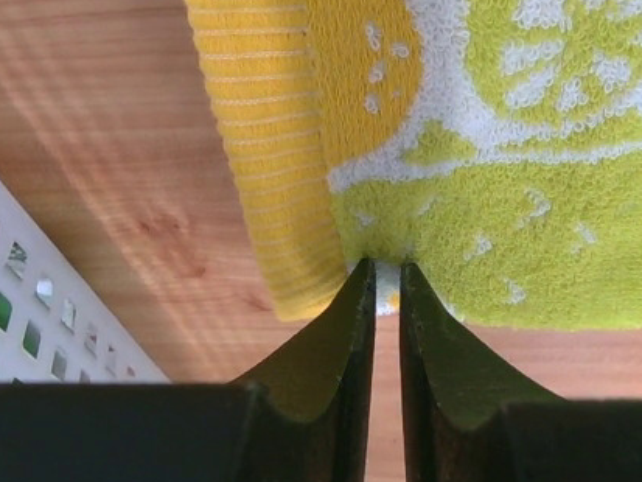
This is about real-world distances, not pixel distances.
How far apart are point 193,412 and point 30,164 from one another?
13.0cm

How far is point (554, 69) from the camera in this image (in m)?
0.10

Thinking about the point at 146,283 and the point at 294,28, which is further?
the point at 146,283

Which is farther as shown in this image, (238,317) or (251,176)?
(238,317)

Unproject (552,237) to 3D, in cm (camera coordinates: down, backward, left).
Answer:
(-0.1, -13.1, -5.2)

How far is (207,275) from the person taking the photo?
0.562 feet

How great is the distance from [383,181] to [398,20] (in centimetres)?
3.6

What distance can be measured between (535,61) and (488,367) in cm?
5.5

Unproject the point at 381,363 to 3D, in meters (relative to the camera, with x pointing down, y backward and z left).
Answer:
(0.038, -0.194, -0.020)

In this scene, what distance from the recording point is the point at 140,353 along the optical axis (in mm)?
188

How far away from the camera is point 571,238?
13.0cm

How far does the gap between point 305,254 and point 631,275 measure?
0.252 feet

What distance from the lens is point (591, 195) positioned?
0.399 feet

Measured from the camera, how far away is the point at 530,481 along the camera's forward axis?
3.1 cm

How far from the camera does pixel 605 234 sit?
12.8 centimetres

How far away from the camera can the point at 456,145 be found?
118 mm

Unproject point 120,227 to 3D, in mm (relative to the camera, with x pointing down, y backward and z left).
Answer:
(-4, -161, 50)

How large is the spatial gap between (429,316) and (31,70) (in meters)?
0.09

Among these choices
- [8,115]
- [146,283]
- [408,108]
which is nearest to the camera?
[408,108]

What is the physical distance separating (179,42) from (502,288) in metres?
0.09

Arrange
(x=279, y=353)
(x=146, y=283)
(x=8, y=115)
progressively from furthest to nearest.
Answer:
(x=146, y=283), (x=8, y=115), (x=279, y=353)

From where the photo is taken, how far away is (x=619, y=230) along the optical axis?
0.417 feet

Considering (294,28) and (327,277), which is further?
(327,277)
